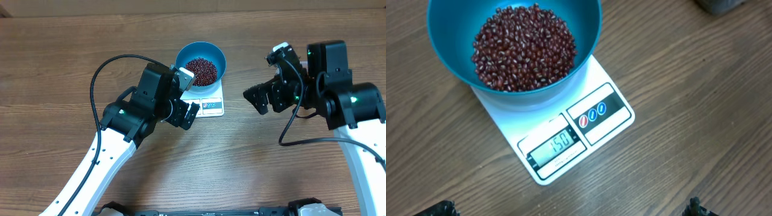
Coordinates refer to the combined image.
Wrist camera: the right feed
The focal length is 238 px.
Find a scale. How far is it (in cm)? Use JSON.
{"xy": [572, 138], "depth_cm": 29.5}
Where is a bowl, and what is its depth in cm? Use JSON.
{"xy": [514, 80], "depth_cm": 26.3}
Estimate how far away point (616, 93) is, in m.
0.308
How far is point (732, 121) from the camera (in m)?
0.331
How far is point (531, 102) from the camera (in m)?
0.261
